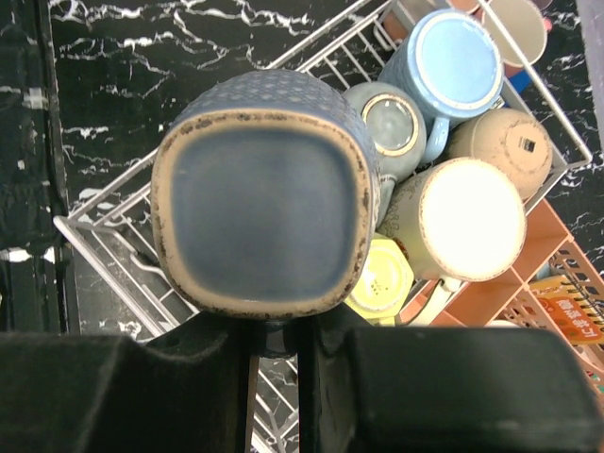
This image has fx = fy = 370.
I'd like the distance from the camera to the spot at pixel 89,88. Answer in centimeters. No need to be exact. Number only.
38
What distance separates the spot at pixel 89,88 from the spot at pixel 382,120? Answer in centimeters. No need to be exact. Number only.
30
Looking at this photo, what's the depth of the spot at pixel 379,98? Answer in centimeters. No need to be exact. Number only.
31
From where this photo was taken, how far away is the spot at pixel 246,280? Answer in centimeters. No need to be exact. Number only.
7
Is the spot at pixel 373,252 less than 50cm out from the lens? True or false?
True
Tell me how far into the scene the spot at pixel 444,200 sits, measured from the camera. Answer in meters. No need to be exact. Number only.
0.29
